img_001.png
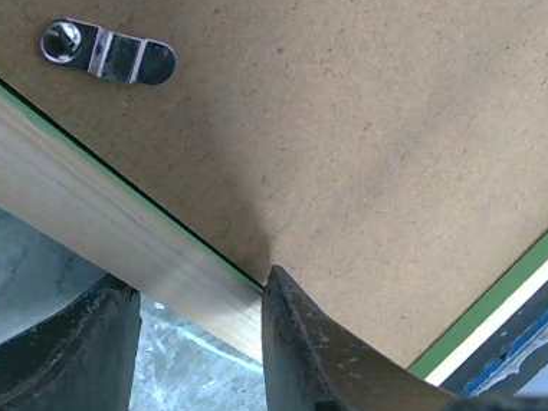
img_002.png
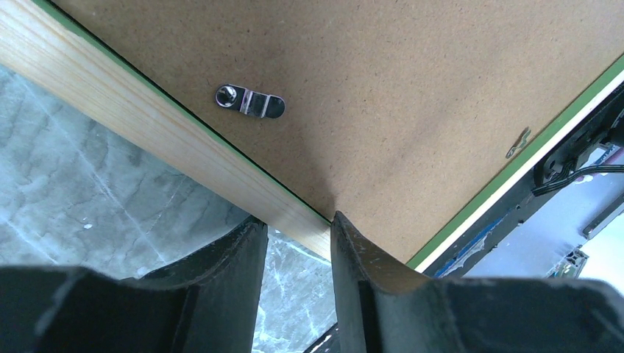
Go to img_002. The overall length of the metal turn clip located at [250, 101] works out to 2.5 centimeters.
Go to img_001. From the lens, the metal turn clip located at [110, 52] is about 10.8 centimeters away.
